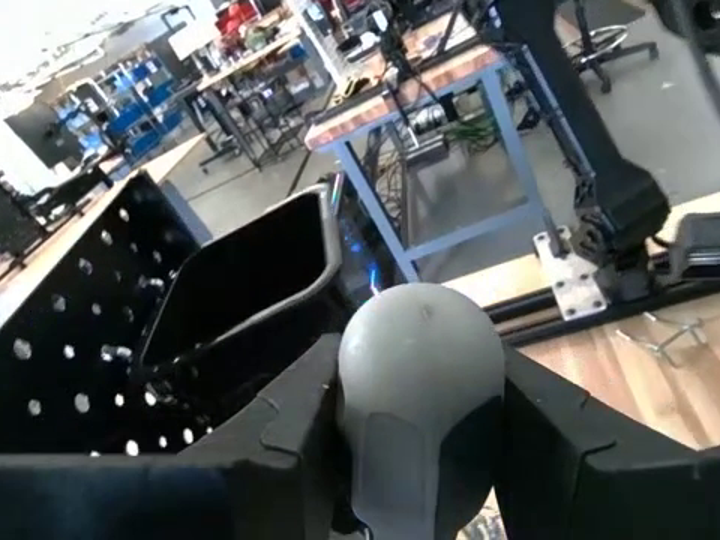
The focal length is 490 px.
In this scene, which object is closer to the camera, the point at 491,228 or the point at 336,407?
the point at 336,407

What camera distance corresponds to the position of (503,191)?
2.134 metres

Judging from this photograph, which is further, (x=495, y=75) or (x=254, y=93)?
(x=254, y=93)

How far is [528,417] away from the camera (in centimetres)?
7.5

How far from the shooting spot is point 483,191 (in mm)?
2221

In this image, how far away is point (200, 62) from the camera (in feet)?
16.177

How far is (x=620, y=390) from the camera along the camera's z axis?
494 millimetres

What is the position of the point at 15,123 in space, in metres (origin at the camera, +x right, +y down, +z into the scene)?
(-2.708, -1.152, 3.862)

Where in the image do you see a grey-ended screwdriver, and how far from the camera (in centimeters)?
(417,360), 7.7 centimeters

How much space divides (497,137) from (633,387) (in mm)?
2366

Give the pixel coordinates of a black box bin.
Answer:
(251, 285)

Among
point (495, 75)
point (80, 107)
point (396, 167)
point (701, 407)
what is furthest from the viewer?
point (80, 107)

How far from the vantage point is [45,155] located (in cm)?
393.2

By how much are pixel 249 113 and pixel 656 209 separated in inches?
191.25

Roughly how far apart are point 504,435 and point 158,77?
18.310 ft

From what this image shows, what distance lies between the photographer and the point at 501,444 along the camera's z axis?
85 mm

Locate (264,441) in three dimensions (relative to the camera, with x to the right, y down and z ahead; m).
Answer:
(-0.012, 0.021, 0.061)

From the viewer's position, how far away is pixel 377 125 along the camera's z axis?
1.743 meters

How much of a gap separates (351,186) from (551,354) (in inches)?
63.45
